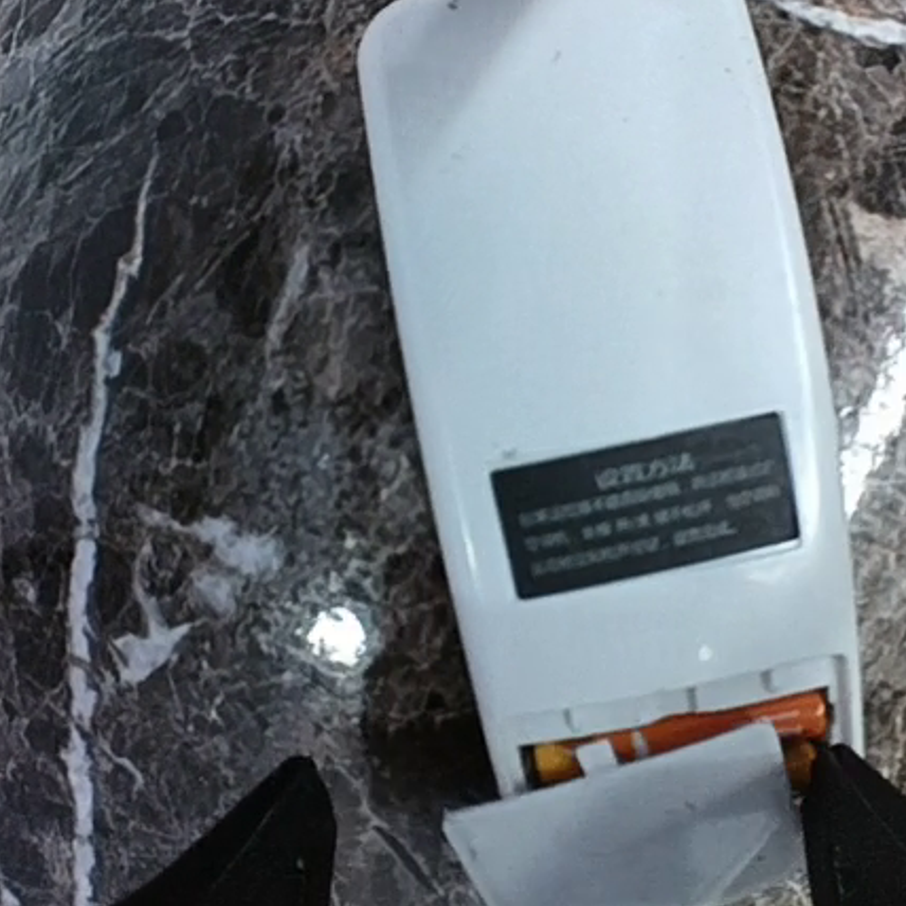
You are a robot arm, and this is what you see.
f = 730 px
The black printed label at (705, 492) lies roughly 47 mm from the fingertips.
